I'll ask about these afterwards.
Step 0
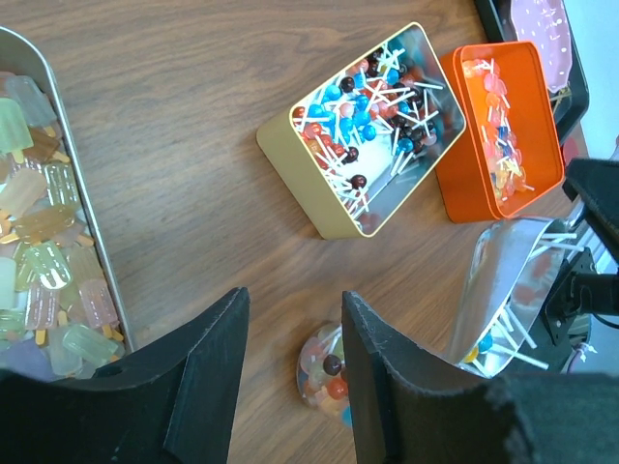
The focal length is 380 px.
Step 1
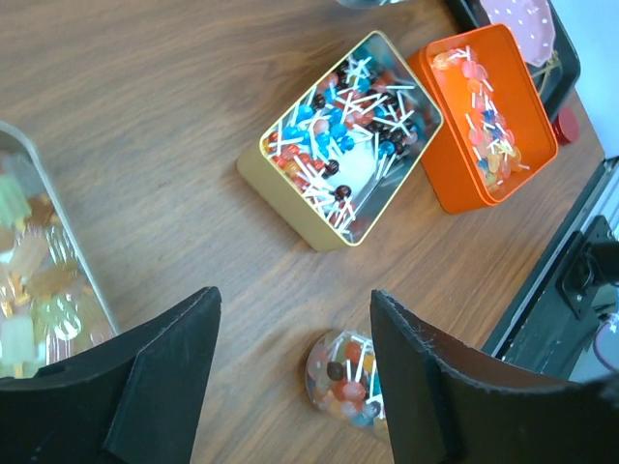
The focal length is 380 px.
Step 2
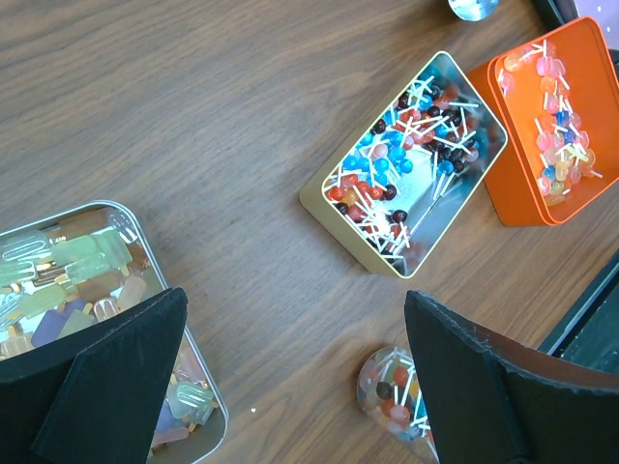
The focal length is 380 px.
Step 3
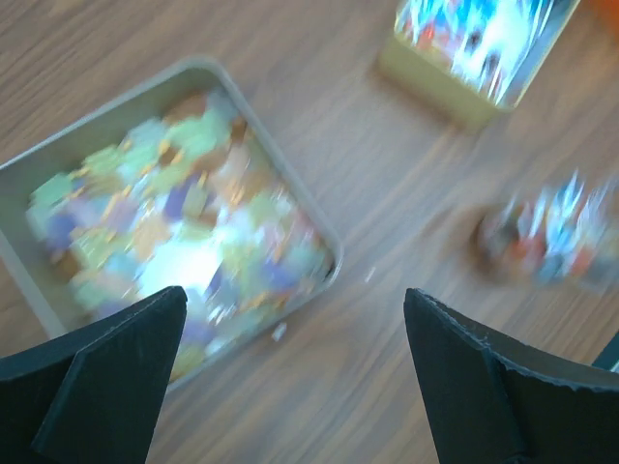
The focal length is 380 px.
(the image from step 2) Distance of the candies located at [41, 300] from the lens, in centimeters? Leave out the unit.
26
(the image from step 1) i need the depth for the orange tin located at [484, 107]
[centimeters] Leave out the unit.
50
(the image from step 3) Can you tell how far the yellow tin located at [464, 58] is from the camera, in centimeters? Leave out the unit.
32
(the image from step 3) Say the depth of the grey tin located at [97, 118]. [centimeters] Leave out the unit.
27
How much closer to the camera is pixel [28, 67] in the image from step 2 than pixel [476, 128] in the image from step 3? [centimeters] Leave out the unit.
7
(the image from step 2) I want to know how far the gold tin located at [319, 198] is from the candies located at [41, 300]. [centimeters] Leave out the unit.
21
